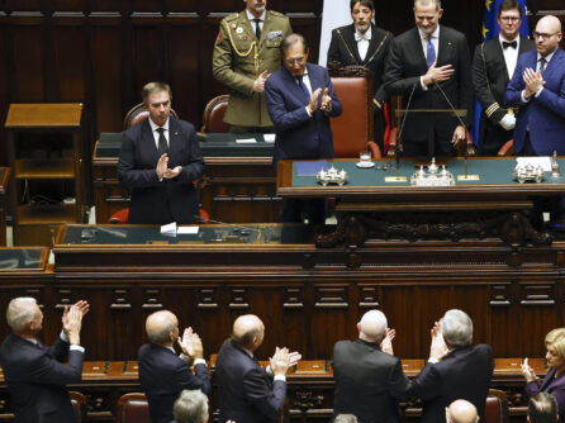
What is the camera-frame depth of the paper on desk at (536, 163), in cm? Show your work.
Opposite edges: (516, 164), (552, 164)
Physical span across the line of sight ~ 22.9 cm
Span in the image = 552 - 516 = 36 px
Focal length ~ 2920 px
Distance from the camera = focal length * physical span / span in the image = 2920 * 22.9 / 36 = 1857.4 cm
